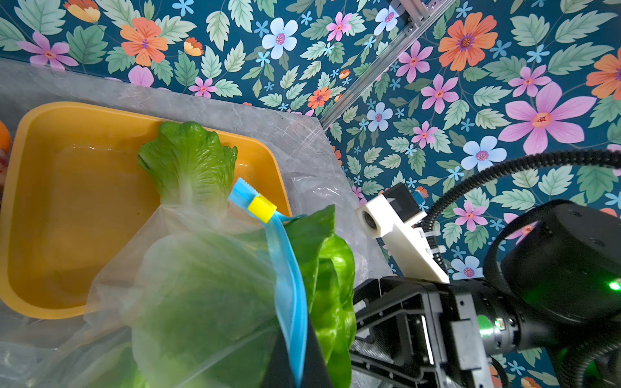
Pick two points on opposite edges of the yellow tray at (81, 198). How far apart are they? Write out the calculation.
Actual size ~ 24.7 cm
Edges: (59, 318), (98, 106)
Size in the image = sqrt((98 - 59)**2 + (318 - 106)**2) = 216 px
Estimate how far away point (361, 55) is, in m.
0.63
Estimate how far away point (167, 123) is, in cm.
32.9
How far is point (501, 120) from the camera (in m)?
0.50
